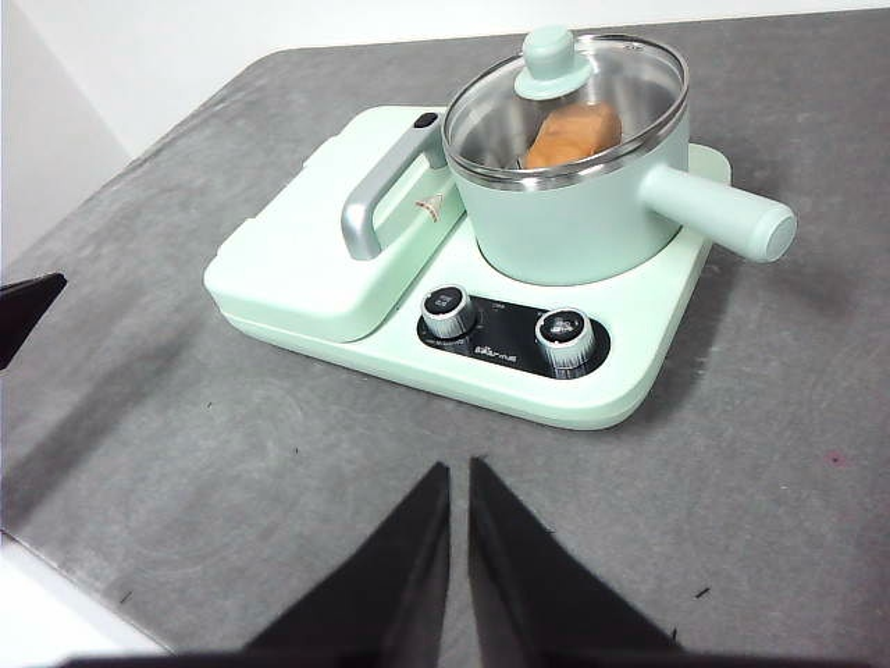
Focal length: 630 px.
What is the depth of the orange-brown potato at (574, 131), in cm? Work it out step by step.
Actual size ≈ 6.0 cm
Endpoints: (533, 144), (619, 119)
Size in pixels = √((619 − 533)² + (144 − 119)²) = 90 px
Depth = focal length × actual size / size in pixels = 630 × 6.0 / 90 = 42.0 cm
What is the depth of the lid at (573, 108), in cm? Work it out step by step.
Actual size ≈ 15.5 cm
Endpoints: (448, 108), (683, 108)
Size in pixels = 683 − 448 = 235 px
Depth = focal length × actual size / size in pixels = 630 × 15.5 / 235 = 41.6 cm
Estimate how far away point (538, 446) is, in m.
0.40
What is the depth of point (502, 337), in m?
0.40
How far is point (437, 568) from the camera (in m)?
0.10
